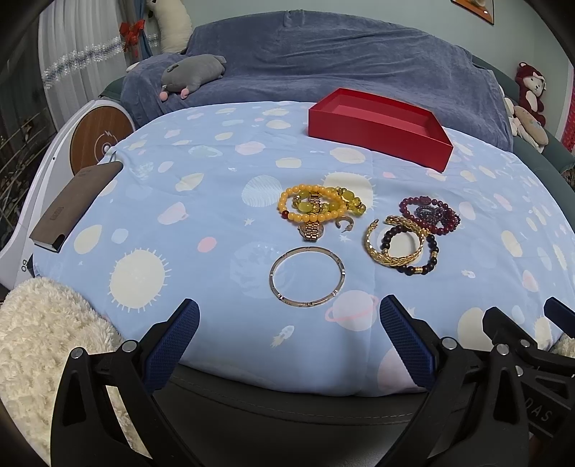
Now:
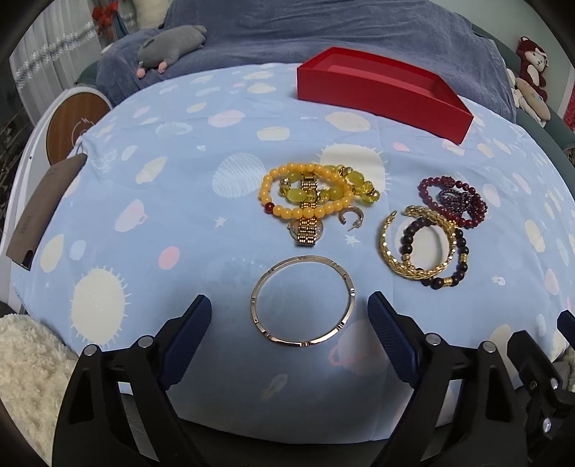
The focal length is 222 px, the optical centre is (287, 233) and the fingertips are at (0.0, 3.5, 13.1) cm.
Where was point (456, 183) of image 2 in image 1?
[432, 201]
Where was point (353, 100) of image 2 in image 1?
[353, 137]
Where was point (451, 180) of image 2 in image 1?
[428, 199]
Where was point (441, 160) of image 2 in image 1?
[423, 184]
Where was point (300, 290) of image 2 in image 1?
[306, 269]
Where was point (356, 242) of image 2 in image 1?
[347, 240]
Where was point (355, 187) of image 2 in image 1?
[348, 203]
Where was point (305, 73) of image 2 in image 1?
[315, 114]
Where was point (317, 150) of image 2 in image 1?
[322, 176]
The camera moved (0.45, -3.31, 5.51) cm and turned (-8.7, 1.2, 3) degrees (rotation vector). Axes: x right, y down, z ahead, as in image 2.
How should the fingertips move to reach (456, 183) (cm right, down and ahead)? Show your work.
In image 1: (432, 201)
Lens distortion: too large to triangulate
Depth ≈ 16.6 cm
Right of the camera ≈ 16.5 cm
Down from the camera ≈ -4.9 cm
Offset = (right, down, depth) − fingertips = (16.5, -4.9, 16.6) − (0.0, 3.5, 13.1) = (16.5, -8.4, 3.5) cm
Is that point where the fingertips would close? no
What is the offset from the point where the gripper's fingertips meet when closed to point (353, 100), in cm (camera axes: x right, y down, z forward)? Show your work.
In image 1: (353, 137)
Lens distortion: too large to triangulate
Depth ≈ 24.0 cm
Right of the camera ≈ 8.4 cm
Down from the camera ≈ -17.2 cm
Offset = (right, down, depth) − fingertips = (8.4, -17.2, 24.0) − (0.0, 3.5, 13.1) = (8.4, -20.7, 10.9) cm
Is that point where the fingertips would close? no
